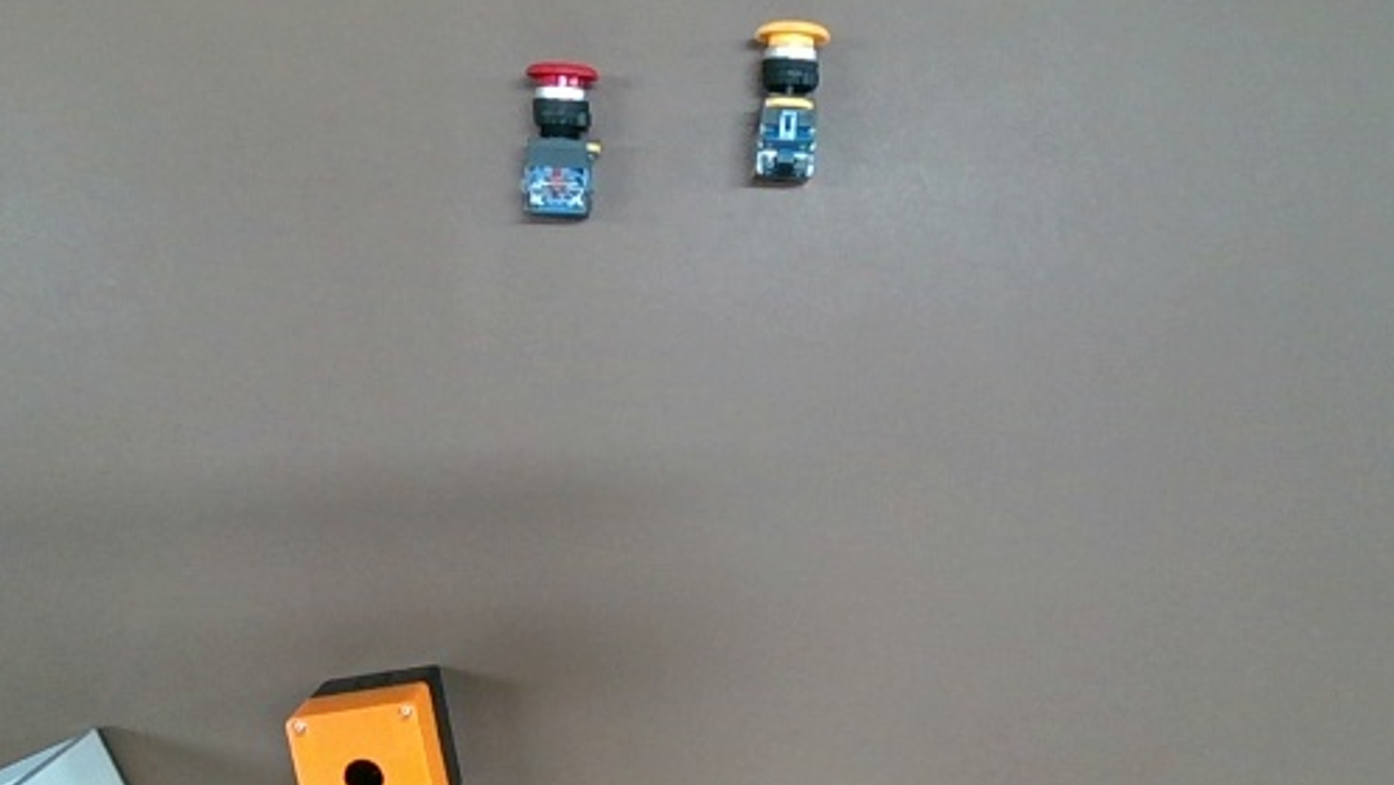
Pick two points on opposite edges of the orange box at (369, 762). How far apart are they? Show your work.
Physical span ≈ 8.3 cm
Endpoints: (298, 776), (452, 746)
Apparent span = sqrt((452 - 298)^2 + (776 - 746)^2) = 157 px
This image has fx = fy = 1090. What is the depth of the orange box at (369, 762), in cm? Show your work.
Depth = focal length * physical span / apparent span = 1090 * 8.3 / 157 = 57.6 cm
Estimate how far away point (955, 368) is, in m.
0.607
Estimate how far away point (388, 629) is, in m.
0.635
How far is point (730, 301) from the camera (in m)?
0.603
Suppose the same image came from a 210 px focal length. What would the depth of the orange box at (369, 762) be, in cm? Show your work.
Depth = focal length * physical span / apparent span = 210 * 8.3 / 157 = 11.1 cm
